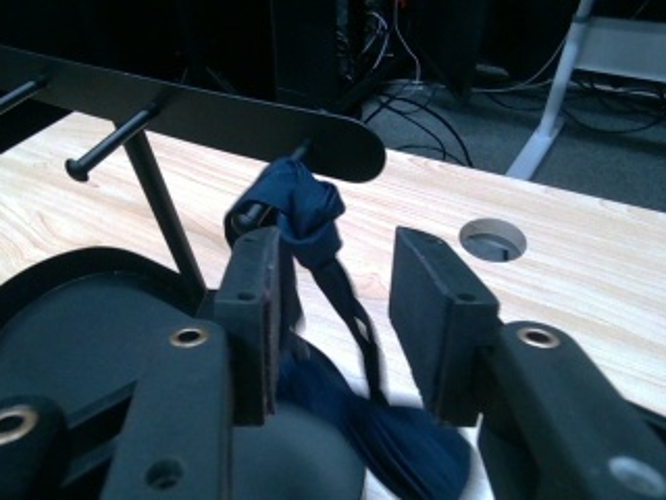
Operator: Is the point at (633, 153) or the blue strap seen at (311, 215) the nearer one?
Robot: blue strap seen at (311, 215)
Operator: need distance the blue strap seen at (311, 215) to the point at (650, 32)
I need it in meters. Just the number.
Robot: 1.519
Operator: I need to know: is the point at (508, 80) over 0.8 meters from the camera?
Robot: yes
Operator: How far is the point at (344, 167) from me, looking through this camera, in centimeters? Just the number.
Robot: 14.6
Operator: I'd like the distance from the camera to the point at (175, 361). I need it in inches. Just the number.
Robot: 2.5
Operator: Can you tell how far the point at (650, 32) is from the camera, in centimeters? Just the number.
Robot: 125.4
